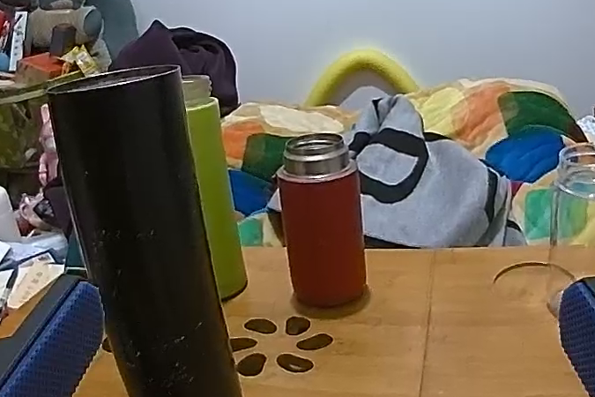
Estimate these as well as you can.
the tall black cup at (120, 128) depth (from camera) (mm) = 208
the green bottle at (204, 112) distance from viewpoint (mm) = 421
the red bottle at (321, 207) longest visible dimension (mm) = 138
the red bottle at (321, 207) real width (mm) = 59
